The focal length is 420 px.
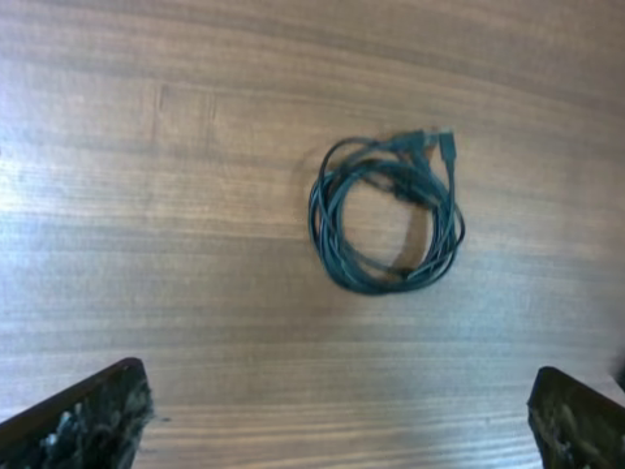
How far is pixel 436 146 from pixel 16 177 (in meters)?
0.307

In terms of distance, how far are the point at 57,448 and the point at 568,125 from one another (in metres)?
0.457

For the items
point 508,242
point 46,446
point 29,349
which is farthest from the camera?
point 508,242

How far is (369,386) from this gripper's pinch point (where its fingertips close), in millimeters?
259

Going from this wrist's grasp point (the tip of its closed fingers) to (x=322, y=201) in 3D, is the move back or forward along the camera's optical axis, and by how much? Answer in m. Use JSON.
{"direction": "forward", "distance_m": 0.227}

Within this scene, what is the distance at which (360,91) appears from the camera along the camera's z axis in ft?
1.120

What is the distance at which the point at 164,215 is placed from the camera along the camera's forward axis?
0.303 m

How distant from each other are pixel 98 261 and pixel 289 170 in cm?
14.6

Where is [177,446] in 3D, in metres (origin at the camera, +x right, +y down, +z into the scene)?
(-0.093, 0.148, 0.300)

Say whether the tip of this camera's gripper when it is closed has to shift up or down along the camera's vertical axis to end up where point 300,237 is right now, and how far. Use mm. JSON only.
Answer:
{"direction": "up", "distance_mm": 31}

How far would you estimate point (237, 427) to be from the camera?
0.310m

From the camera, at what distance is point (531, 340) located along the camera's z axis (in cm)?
37.4

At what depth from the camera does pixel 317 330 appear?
0.326 meters

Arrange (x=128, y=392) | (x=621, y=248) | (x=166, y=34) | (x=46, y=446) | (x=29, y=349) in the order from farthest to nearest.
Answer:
(x=621, y=248) > (x=166, y=34) > (x=29, y=349) > (x=128, y=392) > (x=46, y=446)

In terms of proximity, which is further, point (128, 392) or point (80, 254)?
point (80, 254)

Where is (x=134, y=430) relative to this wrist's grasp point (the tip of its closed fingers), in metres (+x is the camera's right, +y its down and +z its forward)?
(-0.045, 0.009, -0.001)

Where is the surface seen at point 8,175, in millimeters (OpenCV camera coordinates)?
(-192, -38, 282)

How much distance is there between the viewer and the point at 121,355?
29.4cm

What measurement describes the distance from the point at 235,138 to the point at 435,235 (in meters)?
0.179

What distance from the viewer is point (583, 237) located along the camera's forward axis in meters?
0.393

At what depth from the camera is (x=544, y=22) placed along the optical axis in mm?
390

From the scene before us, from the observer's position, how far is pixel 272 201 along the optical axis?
32.1cm

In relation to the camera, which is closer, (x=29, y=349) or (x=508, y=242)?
(x=29, y=349)

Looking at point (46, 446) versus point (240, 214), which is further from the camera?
point (240, 214)

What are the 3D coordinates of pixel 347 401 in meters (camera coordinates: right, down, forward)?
(0.028, 0.132, 0.330)

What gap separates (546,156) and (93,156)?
0.381 meters

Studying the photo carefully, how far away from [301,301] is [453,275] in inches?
5.32
